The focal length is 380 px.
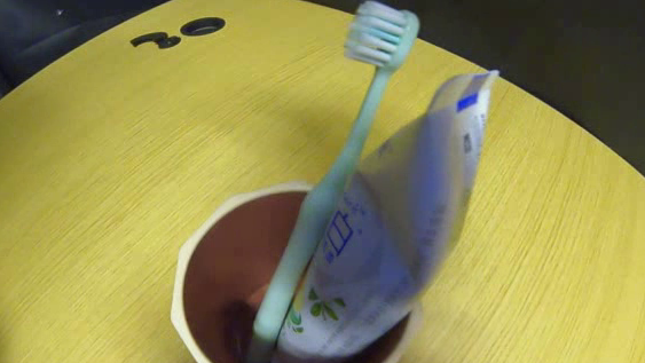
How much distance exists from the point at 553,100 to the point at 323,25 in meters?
0.297

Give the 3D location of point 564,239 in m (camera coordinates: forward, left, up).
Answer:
(0.258, -0.205, -0.044)

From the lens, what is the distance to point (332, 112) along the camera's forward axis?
33.1 centimetres

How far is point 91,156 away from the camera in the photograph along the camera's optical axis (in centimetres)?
29.0

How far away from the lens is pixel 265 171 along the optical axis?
0.919ft

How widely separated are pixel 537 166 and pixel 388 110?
15.3cm

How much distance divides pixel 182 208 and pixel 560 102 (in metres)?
0.404

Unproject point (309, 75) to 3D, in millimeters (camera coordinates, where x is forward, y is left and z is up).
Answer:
(370, 11, 127)

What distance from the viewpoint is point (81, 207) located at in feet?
0.823

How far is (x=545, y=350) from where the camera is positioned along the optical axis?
19.9 cm

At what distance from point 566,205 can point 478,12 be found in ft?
0.762

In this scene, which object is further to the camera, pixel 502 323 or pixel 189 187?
pixel 189 187

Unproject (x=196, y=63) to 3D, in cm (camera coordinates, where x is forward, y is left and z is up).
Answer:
(38.8, 13.9, 16.0)

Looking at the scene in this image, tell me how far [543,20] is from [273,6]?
369 mm

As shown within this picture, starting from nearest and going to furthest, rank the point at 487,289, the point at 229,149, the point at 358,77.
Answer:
the point at 487,289, the point at 229,149, the point at 358,77

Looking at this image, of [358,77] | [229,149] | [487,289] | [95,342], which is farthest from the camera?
[358,77]

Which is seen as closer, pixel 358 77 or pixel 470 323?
pixel 470 323

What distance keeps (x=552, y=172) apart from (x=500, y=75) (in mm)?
156

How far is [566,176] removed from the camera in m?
0.302

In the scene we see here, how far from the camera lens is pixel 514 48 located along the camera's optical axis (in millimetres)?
333

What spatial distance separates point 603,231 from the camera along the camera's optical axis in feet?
0.871

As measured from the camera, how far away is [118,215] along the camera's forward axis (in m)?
0.247

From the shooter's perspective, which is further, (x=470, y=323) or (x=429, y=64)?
(x=429, y=64)
